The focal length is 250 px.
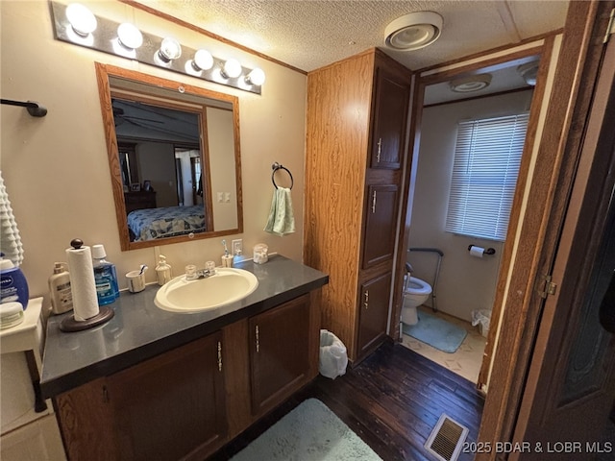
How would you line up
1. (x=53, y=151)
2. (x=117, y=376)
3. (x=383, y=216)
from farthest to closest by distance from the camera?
(x=383, y=216), (x=53, y=151), (x=117, y=376)

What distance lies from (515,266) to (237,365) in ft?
4.22

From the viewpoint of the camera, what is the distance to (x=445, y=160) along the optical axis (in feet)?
8.57

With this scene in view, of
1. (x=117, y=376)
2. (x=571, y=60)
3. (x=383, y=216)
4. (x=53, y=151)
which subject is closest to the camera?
(x=571, y=60)

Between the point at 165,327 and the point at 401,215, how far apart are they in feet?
5.83

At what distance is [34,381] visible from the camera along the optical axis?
2.86 ft

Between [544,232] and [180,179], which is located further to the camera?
[180,179]

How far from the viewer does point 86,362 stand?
83 cm

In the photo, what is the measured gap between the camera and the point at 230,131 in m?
1.62

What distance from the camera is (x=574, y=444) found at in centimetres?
115

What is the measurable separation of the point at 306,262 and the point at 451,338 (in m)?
1.55

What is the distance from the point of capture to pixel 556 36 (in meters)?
1.30

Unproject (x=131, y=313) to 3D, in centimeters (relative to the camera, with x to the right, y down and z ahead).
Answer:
(-78, 37, 112)

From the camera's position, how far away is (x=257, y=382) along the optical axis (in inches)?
54.6

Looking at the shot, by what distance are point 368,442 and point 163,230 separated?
5.43 feet

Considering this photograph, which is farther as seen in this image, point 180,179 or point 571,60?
point 180,179

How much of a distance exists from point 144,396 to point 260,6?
1740mm

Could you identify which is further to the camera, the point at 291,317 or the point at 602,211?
the point at 291,317

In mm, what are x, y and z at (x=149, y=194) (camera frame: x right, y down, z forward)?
(-856, -195, 1371)

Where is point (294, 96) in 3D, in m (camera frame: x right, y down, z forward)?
(-0.10, -1.00, 1.89)

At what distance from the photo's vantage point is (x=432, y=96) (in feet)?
7.89

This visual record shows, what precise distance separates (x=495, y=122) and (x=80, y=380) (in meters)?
3.15

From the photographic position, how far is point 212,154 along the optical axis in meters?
1.57
